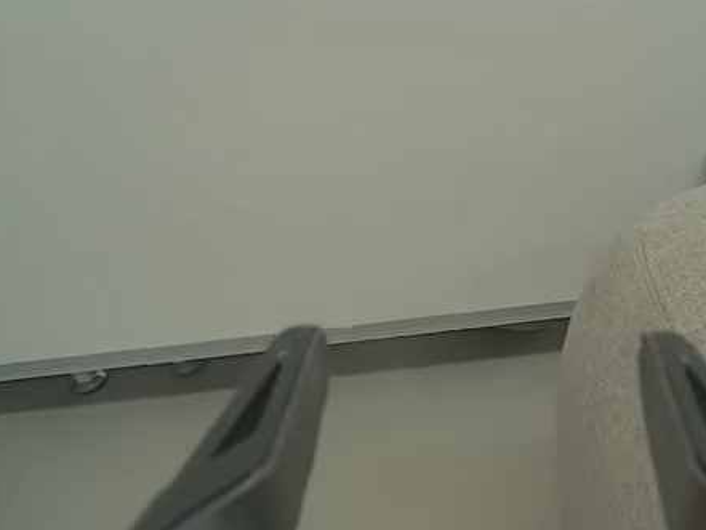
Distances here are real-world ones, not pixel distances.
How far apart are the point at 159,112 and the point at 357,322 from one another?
26.9cm

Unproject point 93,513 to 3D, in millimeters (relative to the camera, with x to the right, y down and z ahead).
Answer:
(-236, 229, 747)

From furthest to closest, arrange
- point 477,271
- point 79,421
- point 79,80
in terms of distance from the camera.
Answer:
point 79,421, point 477,271, point 79,80

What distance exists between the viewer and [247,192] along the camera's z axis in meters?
0.71

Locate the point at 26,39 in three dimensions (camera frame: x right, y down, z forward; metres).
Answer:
(-0.252, -0.176, 0.647)

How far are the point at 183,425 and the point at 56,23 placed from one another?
1.317 feet

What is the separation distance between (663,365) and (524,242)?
0.64 meters

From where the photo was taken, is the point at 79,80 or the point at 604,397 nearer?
the point at 604,397

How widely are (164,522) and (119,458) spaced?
2.525ft

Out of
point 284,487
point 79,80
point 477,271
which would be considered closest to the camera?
point 284,487

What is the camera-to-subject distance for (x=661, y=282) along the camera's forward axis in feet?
1.18

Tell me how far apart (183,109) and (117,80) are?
5.4 cm

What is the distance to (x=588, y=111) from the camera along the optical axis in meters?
0.66

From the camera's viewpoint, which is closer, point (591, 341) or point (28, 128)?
point (591, 341)

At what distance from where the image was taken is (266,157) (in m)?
0.69

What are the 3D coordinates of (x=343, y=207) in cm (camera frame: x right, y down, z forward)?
(-0.7, -5.2, 71.7)

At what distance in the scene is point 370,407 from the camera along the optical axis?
2.614ft

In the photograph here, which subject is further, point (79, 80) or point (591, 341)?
point (79, 80)

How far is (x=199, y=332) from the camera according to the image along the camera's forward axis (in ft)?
2.62

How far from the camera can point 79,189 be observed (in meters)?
0.72

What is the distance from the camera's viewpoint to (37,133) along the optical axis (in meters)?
0.69

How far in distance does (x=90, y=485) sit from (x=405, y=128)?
0.45m

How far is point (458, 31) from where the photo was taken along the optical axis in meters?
0.63
